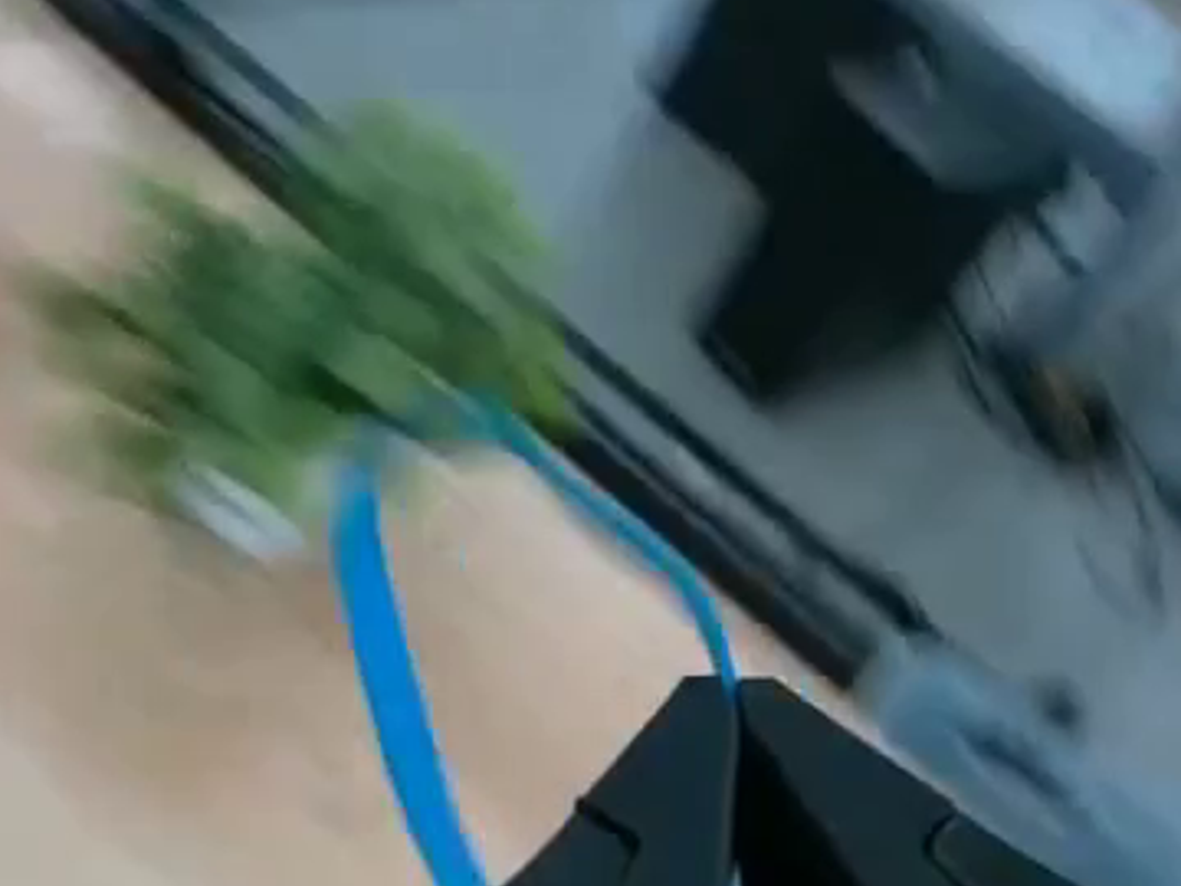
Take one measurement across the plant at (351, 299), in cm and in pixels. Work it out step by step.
Real size ≈ 13.7 cm
Edge pixels: (90, 391), (536, 236)
Size in the image = √((536 − 90)² + (391 − 236)²) = 472 px
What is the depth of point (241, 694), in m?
0.357
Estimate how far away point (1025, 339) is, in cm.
256.4
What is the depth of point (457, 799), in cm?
36.8
